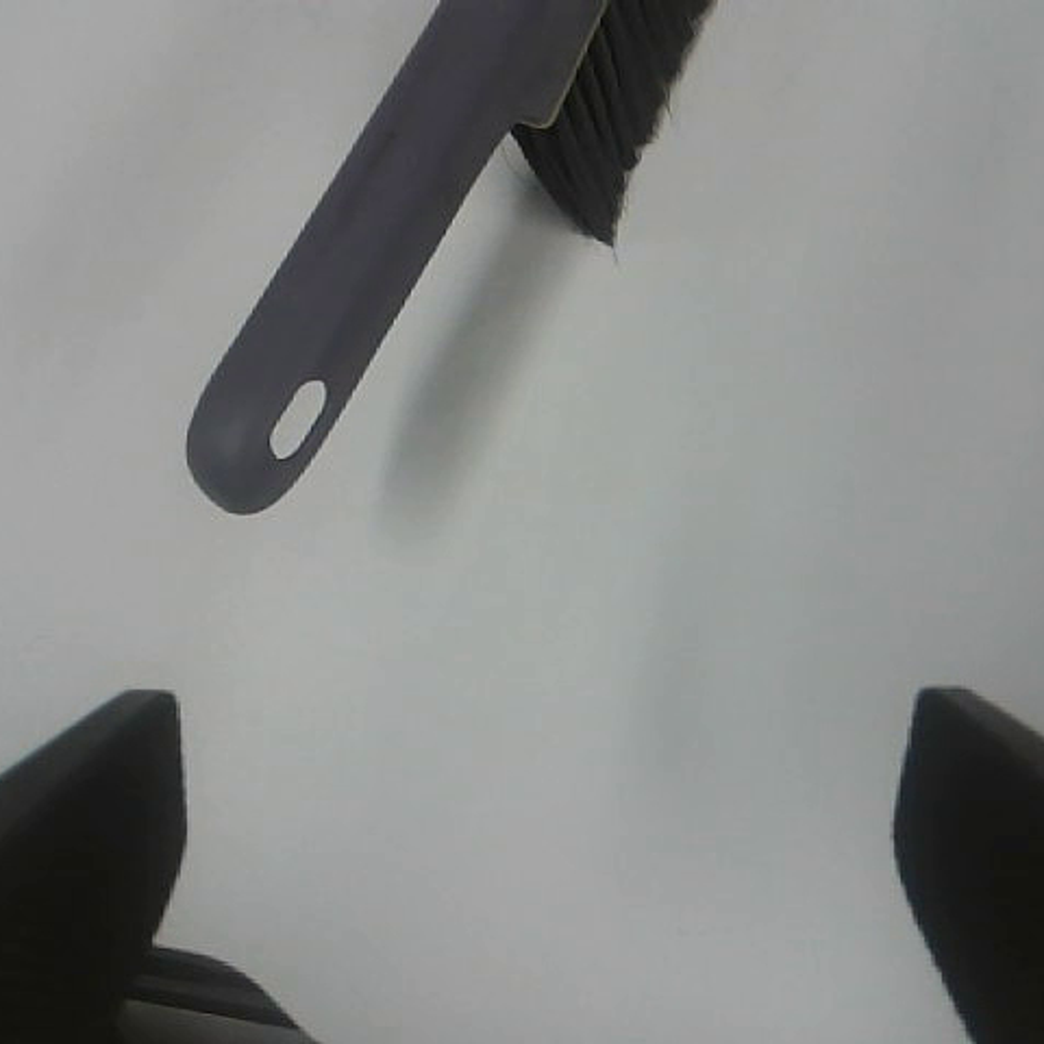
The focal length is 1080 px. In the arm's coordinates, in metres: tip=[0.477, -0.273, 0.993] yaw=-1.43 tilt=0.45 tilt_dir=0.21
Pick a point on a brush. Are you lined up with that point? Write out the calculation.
Brush: at (573, 77)
Where the gripper would land: (547, 635)
Gap right in the image ≈ 0.007 m
Gap up in the image ≈ 0.172 m
Image right, in the arm's axes = (cos(yaw), sin(yaw)) = (cos(-1.43), sin(-1.43)) = (0.140, -0.990)
Image up, in the arm's axes = (-sin(yaw), cos(yaw)) = (0.990, 0.140)
Move = gap right × image right + gap up × image up = 0.007 × (0.140, -0.990) + 0.172 × (0.990, 0.140) = (0.171, 0.017) m
Target = tip + move = (0.477, -0.273) + (0.171, 0.017) = (0.648, -0.256) m
Length of the move = √(0.171² + 0.017²) = 0.172 m
Lined up (within 0.02 m)? 0.172 ≥ 0.02, so no
